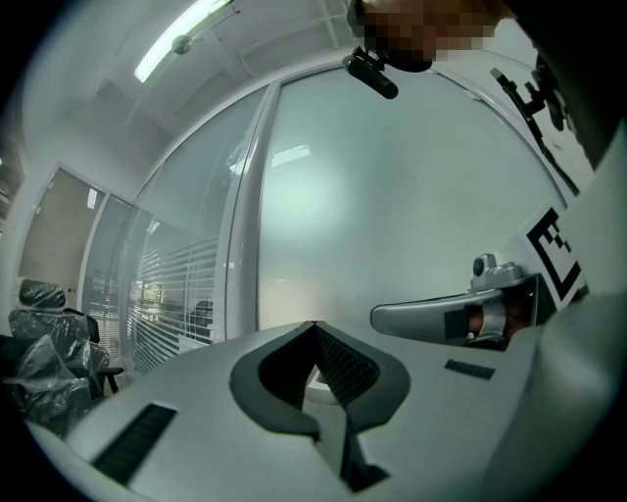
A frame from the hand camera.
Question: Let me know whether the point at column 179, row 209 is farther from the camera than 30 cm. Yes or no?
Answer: yes

